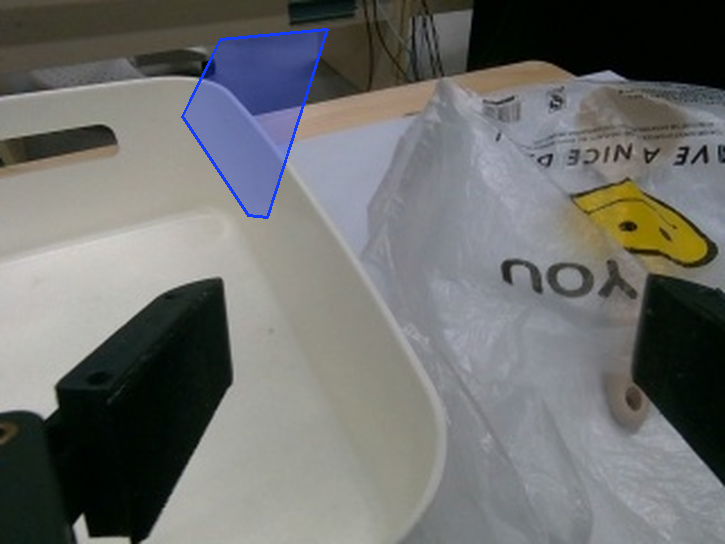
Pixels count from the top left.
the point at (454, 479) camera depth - 218 mm
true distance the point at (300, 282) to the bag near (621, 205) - 230 mm
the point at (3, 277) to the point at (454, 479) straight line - 275 mm
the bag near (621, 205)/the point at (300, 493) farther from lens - the bag near (621, 205)
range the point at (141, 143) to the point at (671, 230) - 343 mm
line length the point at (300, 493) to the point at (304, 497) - 3 mm
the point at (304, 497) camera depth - 208 mm
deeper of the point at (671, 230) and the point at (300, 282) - the point at (671, 230)
